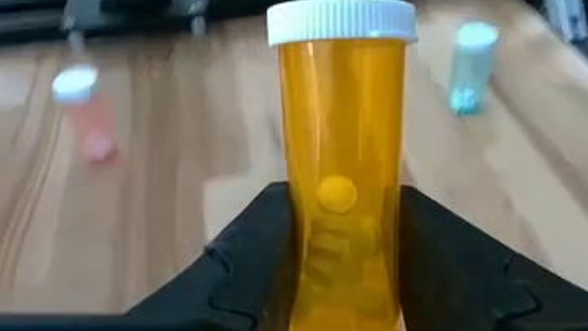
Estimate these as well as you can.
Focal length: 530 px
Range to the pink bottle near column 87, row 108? approx. 32.4 centimetres
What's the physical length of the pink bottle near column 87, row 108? approx. 6.5 centimetres
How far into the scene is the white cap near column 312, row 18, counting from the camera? approx. 8.8 centimetres
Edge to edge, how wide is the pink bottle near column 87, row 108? approx. 2.5 centimetres
